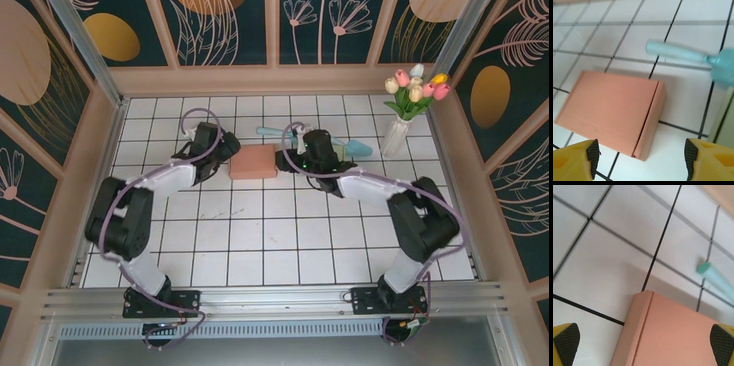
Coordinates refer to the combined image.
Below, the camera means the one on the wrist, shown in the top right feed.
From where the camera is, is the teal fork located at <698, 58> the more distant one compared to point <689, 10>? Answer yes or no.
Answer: No.
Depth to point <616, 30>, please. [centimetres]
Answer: 35.3
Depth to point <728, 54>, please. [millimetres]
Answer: 223
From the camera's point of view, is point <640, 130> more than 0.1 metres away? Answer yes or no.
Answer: Yes.
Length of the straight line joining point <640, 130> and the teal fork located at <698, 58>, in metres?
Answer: 0.139
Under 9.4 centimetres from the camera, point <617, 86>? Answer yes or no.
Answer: No.
